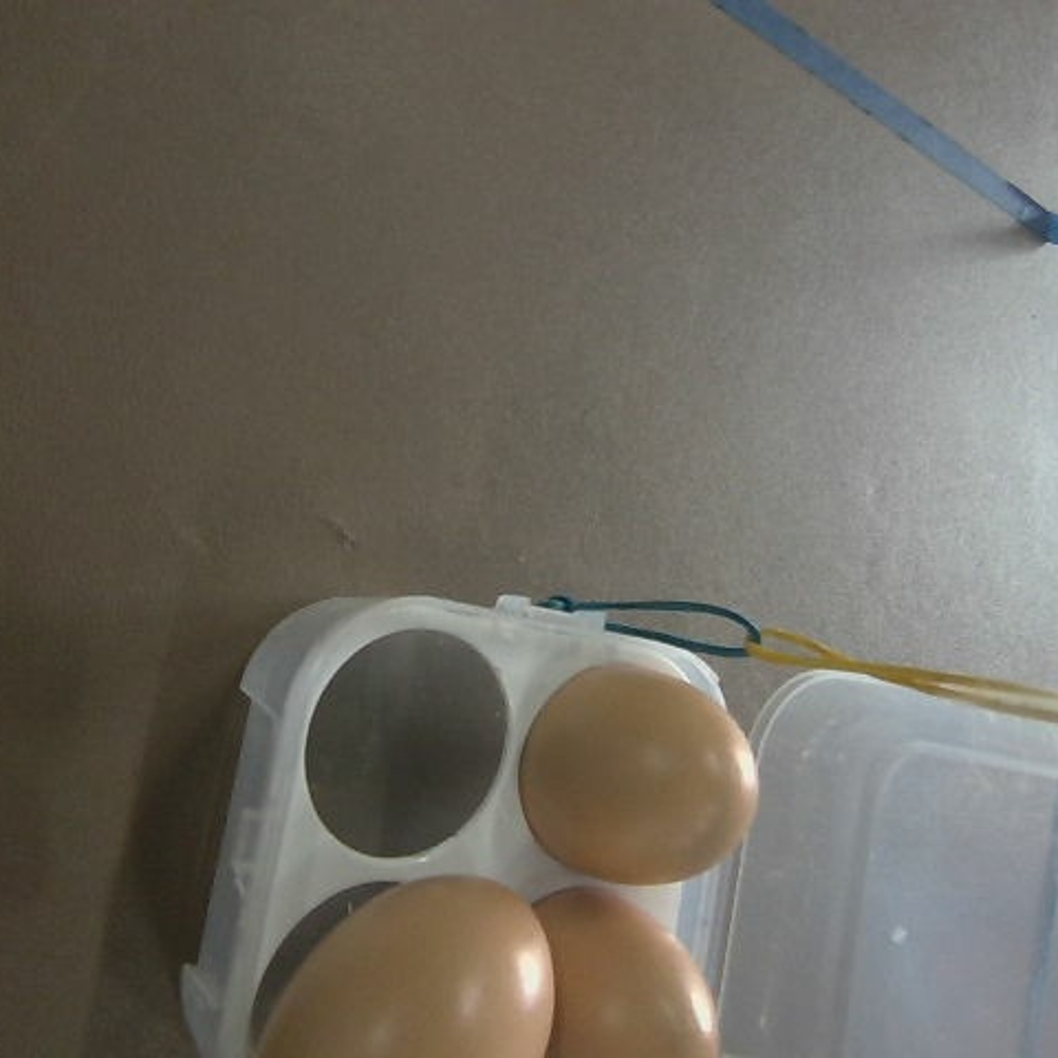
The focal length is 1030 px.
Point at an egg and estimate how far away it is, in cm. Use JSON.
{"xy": [638, 776], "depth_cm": 19.3}
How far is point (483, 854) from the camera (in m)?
0.202
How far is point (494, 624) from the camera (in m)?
0.198
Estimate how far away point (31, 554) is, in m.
0.185
